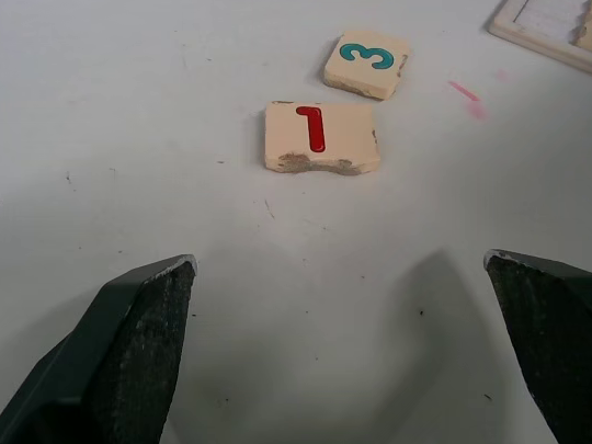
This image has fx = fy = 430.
[request] Estimate, in the real 3D scene, the distance from pixel (575,326) to pixel (484,258). Give it in inches. Answer in JSON.
[reply] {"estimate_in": 1.7}
[request] Estimate, in the real 3D scene, the distance from pixel (557,323) to pixel (548,357). Give it in inches. Answer in JSON.
[reply] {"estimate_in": 0.3}
[request] Estimate, in the real 3D scene, the distance from pixel (411,414) to pixel (67,213). Give it in inches. Answer in JSON.
[reply] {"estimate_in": 4.0}
[request] Check whether pixel (575,326) lies at a greater depth than pixel (513,56). Answer in JSON.
[reply] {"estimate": false}
[request] Which object has the greater depth, pixel (557,323) or pixel (67,213)? Answer in JSON.
[reply] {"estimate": "pixel (67,213)"}
[request] Tell me how far into the scene pixel (411,414) sits, measured from the camera. Give it in inches. Answer in JSON.
[reply] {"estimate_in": 3.8}
[request] From where this photo was taken, how far away is pixel (484,258), in inches? Answer in JSON.
[reply] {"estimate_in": 4.4}
[request] Report the depth value at pixel (548,357). Give it in inches. Answer in JSON.
[reply] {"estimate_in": 3.0}
